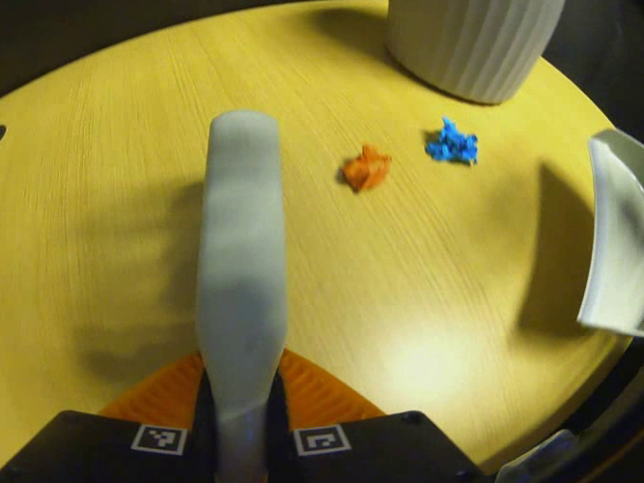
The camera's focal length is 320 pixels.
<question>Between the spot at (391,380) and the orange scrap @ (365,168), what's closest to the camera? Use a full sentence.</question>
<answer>Looking at the spot at (391,380) and the orange scrap @ (365,168), the camera sits closer to the spot at (391,380).</answer>
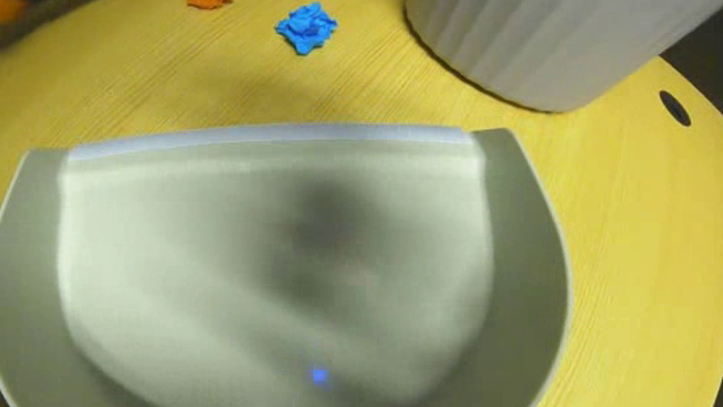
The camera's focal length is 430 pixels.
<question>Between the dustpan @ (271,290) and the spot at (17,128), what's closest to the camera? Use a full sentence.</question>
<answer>Looking at the dustpan @ (271,290) and the spot at (17,128), the camera sits closer to the dustpan @ (271,290).</answer>
